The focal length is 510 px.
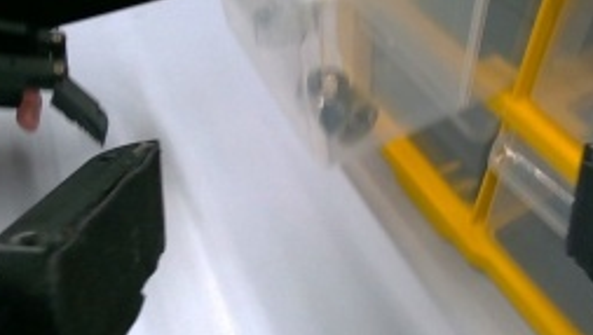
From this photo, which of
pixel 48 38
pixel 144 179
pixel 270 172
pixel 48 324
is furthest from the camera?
pixel 270 172

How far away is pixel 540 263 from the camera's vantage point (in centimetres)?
25.6

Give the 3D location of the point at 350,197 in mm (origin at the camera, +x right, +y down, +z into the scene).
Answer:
(36, 20, 341)

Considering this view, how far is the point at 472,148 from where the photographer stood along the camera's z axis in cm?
27.2

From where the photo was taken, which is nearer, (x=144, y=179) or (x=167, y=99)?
(x=144, y=179)

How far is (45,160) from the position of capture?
374 mm

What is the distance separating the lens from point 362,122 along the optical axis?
0.19 metres

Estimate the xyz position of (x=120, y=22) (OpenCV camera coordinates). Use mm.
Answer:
(-166, -138, 479)

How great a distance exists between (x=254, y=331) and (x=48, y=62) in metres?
0.19

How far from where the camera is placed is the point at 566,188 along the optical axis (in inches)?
8.11

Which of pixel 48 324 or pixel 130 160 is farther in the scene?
pixel 130 160

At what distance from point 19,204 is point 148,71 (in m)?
0.15

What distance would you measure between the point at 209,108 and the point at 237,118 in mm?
25

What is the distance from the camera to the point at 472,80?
0.649ft

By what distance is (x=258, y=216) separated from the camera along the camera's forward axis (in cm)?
33.5

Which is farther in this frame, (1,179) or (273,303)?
(1,179)

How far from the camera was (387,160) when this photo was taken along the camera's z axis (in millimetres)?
341

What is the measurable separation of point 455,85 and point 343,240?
0.15 meters

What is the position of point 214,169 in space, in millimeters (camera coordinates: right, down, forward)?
(-57, 1, 362)

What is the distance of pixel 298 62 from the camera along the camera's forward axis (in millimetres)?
159

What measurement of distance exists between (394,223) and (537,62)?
153 mm

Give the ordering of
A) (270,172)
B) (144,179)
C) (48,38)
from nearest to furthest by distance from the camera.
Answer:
1. (144,179)
2. (48,38)
3. (270,172)

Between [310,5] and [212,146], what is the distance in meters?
0.25
